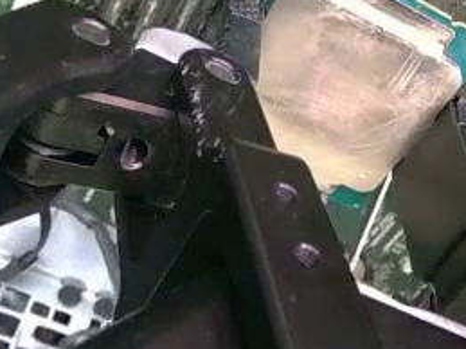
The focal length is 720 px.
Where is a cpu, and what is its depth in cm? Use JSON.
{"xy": [355, 71], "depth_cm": 14.2}
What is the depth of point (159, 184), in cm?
10.8
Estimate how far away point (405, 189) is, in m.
0.150
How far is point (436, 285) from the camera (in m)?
0.126
